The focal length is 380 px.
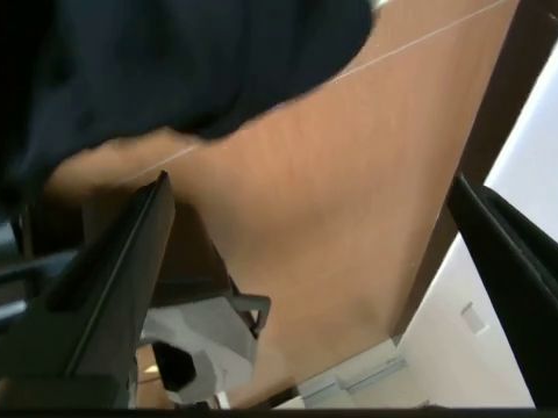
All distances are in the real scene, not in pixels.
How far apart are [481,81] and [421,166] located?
231 millimetres

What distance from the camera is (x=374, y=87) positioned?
2.033ft

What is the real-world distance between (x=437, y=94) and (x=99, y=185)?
60.8 centimetres

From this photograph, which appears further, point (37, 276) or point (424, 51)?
point (424, 51)

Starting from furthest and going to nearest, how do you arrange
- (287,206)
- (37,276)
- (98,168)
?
(287,206)
(98,168)
(37,276)

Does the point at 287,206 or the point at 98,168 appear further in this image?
the point at 287,206

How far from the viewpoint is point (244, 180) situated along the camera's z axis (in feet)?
2.171

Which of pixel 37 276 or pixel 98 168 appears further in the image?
pixel 98 168

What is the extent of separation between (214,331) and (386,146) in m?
0.487

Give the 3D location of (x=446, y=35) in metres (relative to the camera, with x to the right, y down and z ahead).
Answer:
(0.266, -0.275, 0.587)

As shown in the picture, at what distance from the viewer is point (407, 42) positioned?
1.858ft

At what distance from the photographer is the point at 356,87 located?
1.969ft

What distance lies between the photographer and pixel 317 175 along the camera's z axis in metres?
0.750

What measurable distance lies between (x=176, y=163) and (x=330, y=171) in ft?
1.051

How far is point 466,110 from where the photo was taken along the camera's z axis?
0.772 meters

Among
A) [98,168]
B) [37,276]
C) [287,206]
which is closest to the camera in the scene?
[37,276]

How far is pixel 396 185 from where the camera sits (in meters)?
0.912

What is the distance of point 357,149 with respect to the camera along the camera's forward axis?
2.383ft

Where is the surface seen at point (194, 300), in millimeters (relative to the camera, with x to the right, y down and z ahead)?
(-96, 104, 432)

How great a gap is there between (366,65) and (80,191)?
46.2 centimetres

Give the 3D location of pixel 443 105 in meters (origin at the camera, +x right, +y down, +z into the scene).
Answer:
(0.322, -0.203, 0.730)

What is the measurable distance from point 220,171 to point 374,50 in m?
0.300

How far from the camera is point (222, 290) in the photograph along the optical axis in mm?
483
